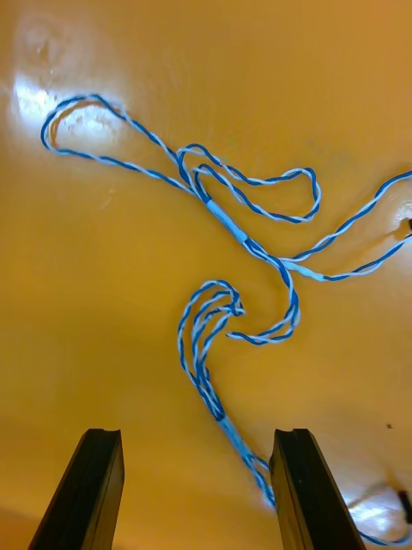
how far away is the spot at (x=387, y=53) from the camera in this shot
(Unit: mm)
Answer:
116 millimeters.
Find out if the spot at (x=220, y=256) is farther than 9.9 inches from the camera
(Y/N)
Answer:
N
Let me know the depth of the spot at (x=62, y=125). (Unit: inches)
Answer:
The camera is 5.1 inches from the spot at (x=62, y=125).
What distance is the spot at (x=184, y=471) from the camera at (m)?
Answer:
The depth is 0.155 meters.
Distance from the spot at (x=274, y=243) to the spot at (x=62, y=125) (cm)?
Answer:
approx 9.4 centimeters
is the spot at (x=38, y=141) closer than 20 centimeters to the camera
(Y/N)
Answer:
Y
